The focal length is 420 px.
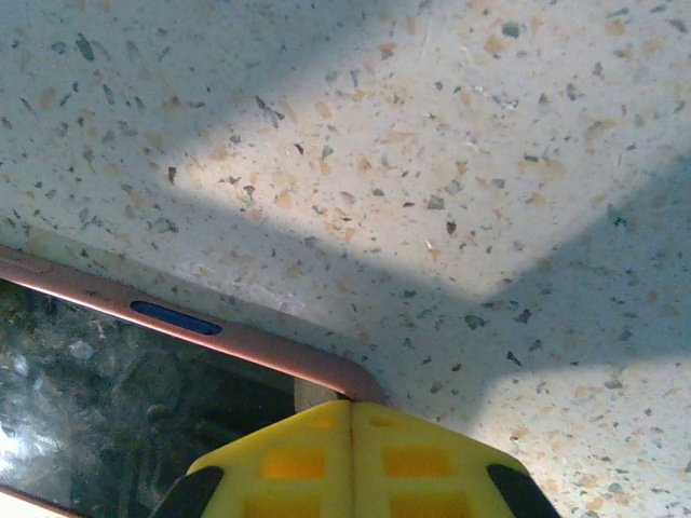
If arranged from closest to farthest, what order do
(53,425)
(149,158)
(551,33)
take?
(551,33) < (149,158) < (53,425)

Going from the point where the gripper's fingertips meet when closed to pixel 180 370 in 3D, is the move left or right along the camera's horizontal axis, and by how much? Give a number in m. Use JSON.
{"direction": "left", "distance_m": 0.040}

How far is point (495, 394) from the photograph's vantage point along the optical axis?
9.4cm

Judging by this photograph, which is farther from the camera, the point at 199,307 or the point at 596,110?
the point at 199,307

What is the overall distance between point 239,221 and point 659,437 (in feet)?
0.33

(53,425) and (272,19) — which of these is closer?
(272,19)

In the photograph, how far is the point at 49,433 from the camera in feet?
0.37

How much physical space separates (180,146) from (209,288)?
0.105ft

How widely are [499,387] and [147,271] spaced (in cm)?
8.5

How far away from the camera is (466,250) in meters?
0.08

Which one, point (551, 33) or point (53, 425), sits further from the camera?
point (53, 425)

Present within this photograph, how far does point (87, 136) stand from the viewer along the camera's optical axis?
90 mm

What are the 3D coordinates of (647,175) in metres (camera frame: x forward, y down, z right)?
(0.073, -0.015, 0.053)

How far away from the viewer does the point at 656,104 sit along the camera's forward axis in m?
0.07

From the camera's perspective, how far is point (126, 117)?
0.09 m

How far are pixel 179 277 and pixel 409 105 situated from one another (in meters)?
0.06

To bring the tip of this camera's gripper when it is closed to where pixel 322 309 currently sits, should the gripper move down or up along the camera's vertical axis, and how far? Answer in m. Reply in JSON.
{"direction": "up", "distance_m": 0.024}

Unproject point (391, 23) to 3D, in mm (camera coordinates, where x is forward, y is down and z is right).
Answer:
(72, -41, 8)

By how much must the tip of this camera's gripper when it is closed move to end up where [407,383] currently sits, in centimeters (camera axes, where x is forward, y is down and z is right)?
(0.4, -0.7, 1.2)

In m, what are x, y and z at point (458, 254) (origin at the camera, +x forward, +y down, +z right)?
(0.084, -0.002, 0.022)

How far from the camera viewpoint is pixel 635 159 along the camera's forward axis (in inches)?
2.87

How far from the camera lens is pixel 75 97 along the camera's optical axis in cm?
8.7

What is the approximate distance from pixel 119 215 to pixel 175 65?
0.04 m

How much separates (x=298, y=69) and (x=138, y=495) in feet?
0.39

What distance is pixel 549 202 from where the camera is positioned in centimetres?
7.8

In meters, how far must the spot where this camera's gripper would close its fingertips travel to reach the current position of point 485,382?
0.03

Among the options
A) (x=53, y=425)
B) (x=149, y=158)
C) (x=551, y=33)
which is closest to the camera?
(x=551, y=33)
